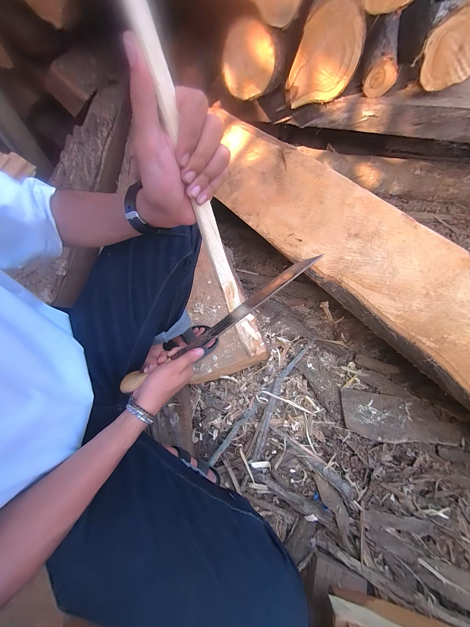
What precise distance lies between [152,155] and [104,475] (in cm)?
37.7

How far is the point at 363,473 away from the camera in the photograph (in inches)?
24.43

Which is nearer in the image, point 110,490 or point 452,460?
point 110,490

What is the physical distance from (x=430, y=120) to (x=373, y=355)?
0.856 meters

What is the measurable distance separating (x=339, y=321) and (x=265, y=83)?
973 mm

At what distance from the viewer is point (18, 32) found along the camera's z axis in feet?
3.812

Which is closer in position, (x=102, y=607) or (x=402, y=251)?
(x=102, y=607)

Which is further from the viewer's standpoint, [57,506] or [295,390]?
[295,390]

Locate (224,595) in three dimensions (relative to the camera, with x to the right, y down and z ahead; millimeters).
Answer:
(-11, 291, 214)

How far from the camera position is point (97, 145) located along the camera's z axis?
1068 millimetres

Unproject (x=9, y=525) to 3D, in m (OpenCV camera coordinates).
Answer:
(-0.247, 0.232, 0.227)

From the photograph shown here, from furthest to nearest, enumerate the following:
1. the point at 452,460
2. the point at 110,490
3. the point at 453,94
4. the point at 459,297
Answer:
the point at 453,94, the point at 452,460, the point at 459,297, the point at 110,490

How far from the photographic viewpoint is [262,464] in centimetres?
67.8

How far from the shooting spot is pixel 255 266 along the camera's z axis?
1051 millimetres

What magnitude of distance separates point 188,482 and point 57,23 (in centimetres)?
215.7

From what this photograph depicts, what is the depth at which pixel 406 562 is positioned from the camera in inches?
21.00

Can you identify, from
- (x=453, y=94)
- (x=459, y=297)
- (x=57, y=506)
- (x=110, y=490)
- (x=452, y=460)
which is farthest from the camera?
(x=453, y=94)

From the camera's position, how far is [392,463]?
0.628 m

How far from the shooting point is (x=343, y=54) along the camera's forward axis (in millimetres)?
710

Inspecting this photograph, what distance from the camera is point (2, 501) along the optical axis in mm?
223

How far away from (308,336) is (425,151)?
3.640ft

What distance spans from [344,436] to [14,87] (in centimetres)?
277.6

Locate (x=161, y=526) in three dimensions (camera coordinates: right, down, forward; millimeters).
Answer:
(-91, 264, 257)
